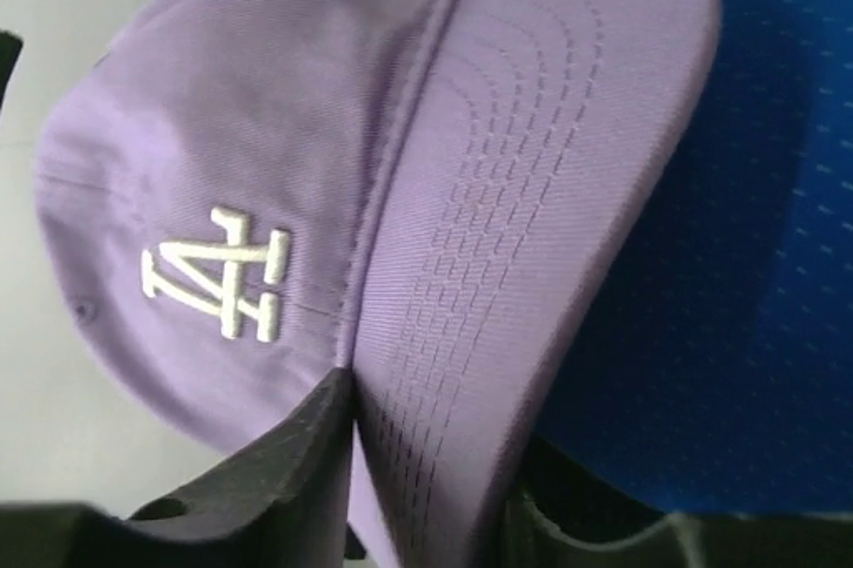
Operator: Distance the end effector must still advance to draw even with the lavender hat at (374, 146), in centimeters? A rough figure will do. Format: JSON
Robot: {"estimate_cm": 3}
